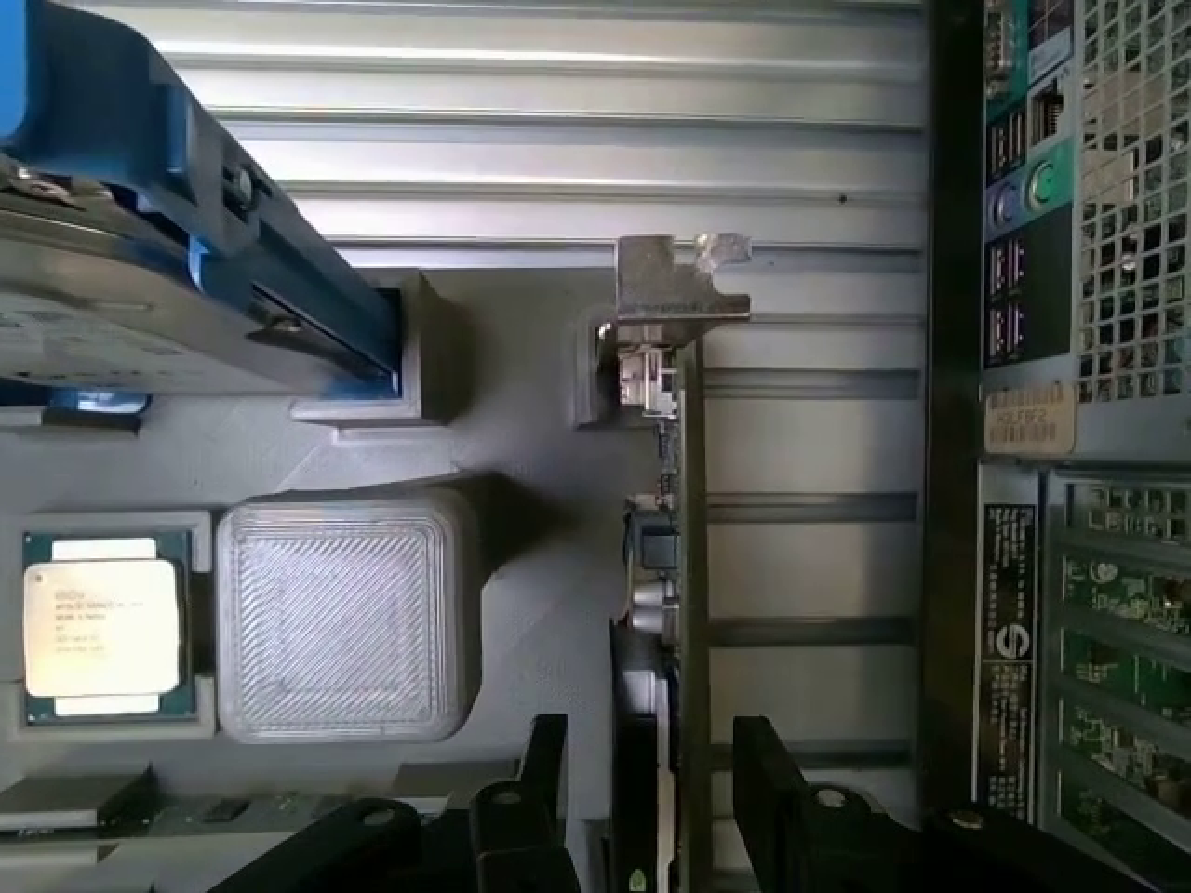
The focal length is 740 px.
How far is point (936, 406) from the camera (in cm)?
21.3
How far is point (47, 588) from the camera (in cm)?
19.7
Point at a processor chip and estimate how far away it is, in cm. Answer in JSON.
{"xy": [101, 618], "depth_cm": 19.7}
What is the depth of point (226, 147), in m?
0.089
